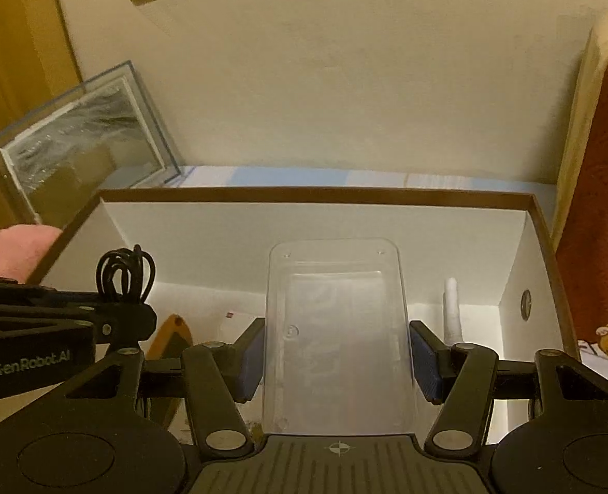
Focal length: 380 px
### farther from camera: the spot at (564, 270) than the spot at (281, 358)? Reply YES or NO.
YES

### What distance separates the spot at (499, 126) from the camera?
365 mm

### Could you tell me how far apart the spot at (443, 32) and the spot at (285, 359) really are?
344 mm

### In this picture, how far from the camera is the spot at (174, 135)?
496 mm

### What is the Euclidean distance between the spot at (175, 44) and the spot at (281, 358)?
425 mm

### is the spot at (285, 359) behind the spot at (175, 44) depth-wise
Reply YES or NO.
NO

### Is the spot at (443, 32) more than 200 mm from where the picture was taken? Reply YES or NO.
YES

